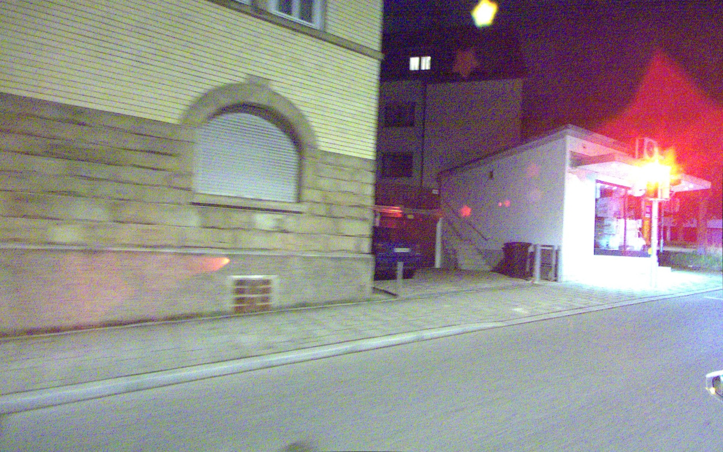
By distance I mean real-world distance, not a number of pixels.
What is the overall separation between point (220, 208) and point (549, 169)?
9.48m

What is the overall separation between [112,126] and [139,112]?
0.40 m

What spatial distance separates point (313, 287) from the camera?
257 inches

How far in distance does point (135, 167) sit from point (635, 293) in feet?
33.5

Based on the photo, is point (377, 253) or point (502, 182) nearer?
point (377, 253)

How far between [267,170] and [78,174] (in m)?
2.60

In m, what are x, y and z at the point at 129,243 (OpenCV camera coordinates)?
(-3.29, 0.20, 5.21)

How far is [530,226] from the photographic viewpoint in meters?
11.8

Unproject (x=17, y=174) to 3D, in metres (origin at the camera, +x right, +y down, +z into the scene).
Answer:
(-4.28, -0.64, 4.58)

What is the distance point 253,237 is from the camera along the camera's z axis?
239 inches

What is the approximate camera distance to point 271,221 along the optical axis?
6191 mm

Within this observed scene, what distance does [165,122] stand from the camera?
5.42 metres

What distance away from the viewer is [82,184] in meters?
4.94

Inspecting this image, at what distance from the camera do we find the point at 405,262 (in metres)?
9.89

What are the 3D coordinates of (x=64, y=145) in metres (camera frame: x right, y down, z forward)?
(-3.88, -1.03, 4.80)

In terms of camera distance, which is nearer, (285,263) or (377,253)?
(285,263)

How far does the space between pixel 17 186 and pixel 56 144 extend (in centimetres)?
66

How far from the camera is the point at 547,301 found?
24.0 ft

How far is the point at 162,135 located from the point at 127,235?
57.5 inches

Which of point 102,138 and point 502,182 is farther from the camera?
point 502,182

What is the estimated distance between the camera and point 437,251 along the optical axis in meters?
15.5

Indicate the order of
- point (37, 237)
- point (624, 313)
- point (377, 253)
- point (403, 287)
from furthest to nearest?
1. point (377, 253)
2. point (403, 287)
3. point (624, 313)
4. point (37, 237)

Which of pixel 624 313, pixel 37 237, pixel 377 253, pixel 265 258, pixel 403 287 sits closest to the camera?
pixel 37 237
